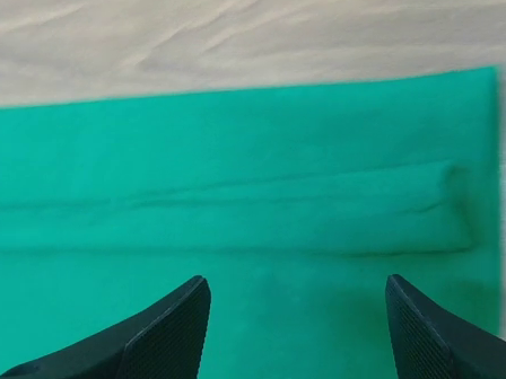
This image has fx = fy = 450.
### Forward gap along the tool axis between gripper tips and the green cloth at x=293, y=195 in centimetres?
6

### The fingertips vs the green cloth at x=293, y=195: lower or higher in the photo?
lower

